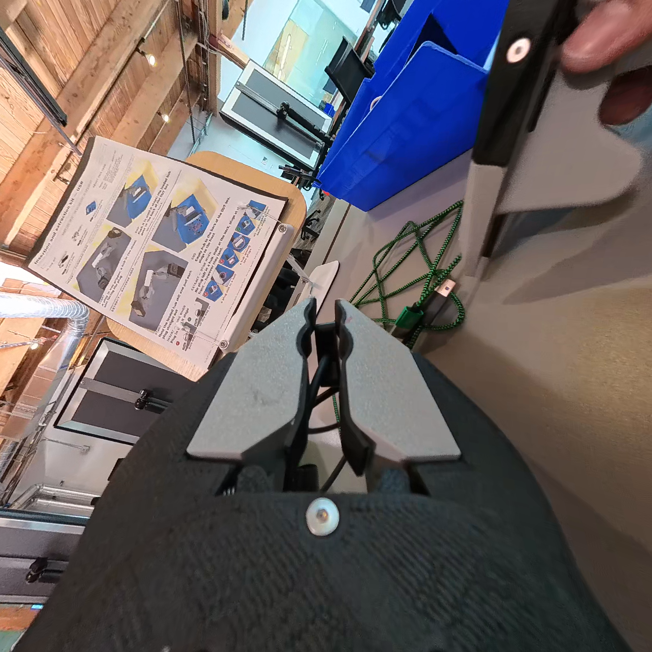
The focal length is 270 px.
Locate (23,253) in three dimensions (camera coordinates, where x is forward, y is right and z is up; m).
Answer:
(3.699, -4.094, 0.976)

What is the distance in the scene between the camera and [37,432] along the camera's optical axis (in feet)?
15.722

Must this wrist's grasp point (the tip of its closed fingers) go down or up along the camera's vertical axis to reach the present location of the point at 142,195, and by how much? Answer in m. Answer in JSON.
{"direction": "up", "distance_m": 0.208}

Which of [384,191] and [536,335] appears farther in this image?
[384,191]

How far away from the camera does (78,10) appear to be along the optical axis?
2.888m

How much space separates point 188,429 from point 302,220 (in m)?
0.400

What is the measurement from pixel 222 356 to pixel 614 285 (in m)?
0.414

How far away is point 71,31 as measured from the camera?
9.594 ft

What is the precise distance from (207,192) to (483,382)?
0.474 m

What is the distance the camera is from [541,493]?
57mm

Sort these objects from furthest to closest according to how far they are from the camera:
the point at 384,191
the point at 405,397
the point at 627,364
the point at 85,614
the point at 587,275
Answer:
the point at 384,191, the point at 587,275, the point at 627,364, the point at 405,397, the point at 85,614

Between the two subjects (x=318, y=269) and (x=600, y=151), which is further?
(x=318, y=269)

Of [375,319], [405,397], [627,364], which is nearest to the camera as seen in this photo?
[405,397]

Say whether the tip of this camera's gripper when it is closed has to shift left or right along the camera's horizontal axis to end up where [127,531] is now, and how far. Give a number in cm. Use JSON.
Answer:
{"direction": "left", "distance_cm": 3.7}

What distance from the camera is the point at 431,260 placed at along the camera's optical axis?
25.5 cm

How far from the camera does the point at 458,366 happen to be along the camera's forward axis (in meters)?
0.180

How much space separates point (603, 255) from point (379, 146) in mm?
261

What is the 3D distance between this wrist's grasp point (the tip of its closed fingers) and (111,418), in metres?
0.866

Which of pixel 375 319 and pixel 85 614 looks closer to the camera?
pixel 85 614

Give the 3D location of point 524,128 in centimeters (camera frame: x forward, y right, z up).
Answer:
(11.7, 8.5, 8.5)

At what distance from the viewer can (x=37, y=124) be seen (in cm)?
302.7

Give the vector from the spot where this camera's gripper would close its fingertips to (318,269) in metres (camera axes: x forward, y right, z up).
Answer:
(0.439, -0.017, 0.107)

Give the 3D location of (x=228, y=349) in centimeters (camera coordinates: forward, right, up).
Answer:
(40.1, -14.3, -3.5)

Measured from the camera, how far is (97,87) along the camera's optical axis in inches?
128.20

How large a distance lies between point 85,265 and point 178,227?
0.191 meters

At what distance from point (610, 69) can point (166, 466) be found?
0.630ft

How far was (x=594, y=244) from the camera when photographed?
14.0 centimetres
